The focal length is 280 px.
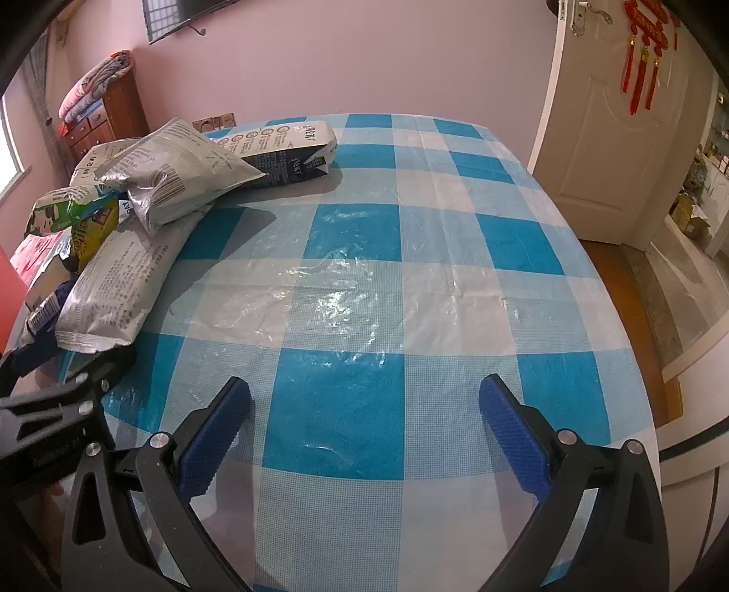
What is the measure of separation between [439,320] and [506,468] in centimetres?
7.7

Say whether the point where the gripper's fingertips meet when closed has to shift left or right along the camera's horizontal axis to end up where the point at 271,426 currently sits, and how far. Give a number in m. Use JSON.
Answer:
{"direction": "left", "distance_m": 0.041}

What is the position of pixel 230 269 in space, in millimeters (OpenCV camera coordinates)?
(-82, -19, 154)

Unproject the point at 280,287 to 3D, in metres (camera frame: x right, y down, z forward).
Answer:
(-0.046, -0.008, 0.146)

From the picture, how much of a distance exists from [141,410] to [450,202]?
0.778 ft

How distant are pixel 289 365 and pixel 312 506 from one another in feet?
0.204

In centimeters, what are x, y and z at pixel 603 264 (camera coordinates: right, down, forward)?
(109.7, -17.2, 95.2)

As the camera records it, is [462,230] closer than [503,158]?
Yes

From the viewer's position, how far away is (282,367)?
11.9 cm

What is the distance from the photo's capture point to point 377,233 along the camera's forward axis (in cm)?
17.1

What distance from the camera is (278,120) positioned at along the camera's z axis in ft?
1.043

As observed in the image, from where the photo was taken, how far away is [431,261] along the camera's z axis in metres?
0.157

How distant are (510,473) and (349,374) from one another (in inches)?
3.28

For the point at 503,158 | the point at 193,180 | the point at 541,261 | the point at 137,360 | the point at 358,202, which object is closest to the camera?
the point at 137,360

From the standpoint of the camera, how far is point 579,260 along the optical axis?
6.39 inches

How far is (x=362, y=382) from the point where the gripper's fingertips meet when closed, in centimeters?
1.4

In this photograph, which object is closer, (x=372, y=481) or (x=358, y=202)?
(x=372, y=481)

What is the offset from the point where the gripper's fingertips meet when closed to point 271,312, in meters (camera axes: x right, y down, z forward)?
(-0.049, -0.031, 0.007)

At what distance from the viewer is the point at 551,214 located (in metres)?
0.194

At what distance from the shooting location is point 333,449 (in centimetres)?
9.9

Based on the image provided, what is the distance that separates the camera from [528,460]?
6.5 cm

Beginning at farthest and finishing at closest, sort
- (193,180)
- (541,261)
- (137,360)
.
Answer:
(541,261) > (193,180) > (137,360)

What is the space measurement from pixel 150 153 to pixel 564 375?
0.304m

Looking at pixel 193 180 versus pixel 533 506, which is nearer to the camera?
pixel 533 506

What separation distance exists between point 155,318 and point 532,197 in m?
0.302

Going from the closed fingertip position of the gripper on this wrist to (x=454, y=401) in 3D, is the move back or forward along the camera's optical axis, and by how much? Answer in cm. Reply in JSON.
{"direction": "back", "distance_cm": 1.9}

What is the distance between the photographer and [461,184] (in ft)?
0.691
